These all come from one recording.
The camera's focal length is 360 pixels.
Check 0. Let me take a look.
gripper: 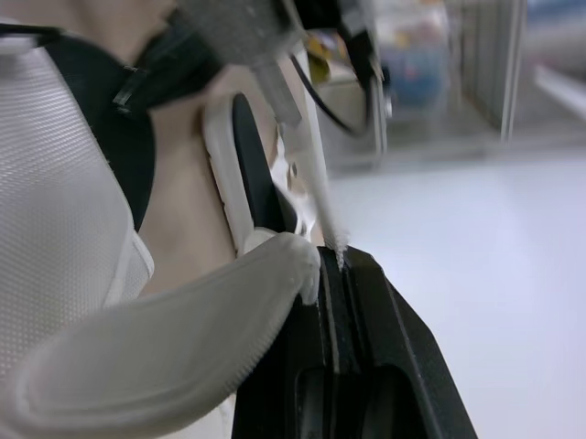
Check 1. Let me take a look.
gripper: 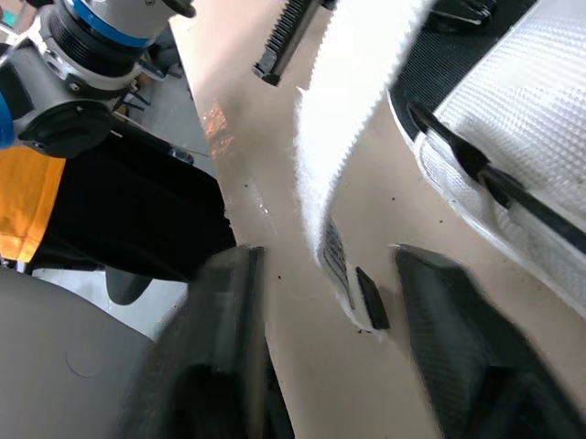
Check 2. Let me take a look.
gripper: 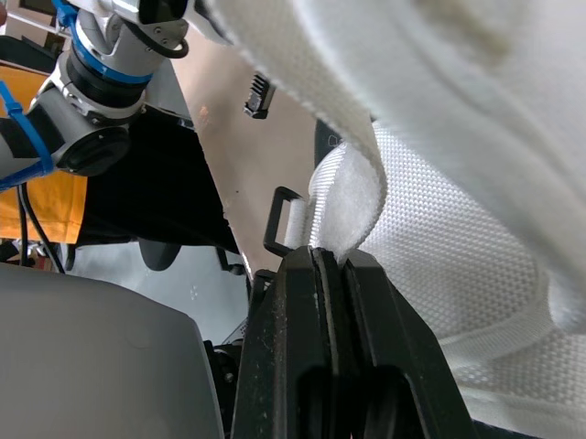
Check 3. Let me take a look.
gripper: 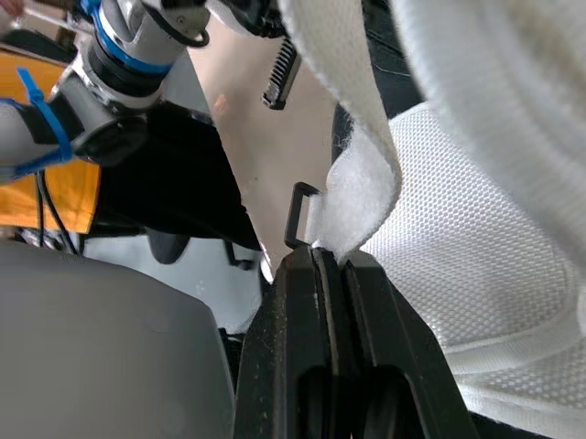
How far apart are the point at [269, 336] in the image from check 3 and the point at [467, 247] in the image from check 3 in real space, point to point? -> Roughly 82 mm in a straight line.
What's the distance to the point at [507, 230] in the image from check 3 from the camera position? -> Close to 109 mm.
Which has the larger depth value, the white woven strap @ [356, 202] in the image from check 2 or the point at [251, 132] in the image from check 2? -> Looks like the point at [251, 132] in the image from check 2.
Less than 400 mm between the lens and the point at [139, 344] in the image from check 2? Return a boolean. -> True
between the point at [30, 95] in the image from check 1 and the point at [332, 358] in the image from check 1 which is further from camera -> The point at [30, 95] in the image from check 1 is more distant.
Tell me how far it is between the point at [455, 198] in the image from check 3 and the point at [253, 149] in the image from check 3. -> 194 mm or so.
